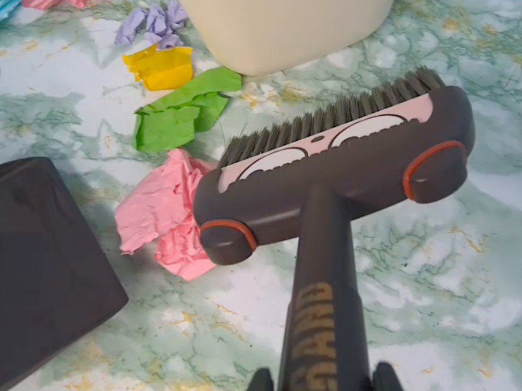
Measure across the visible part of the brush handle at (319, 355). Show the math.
Real size ≈ 2.0 cm
Opposite edges: (281, 356), (367, 354)
Size in the image = √((367 - 281)² + (356 - 354)²) = 86 px
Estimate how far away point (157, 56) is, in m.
0.341
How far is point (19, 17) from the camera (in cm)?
41.7
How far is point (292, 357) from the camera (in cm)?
9.3
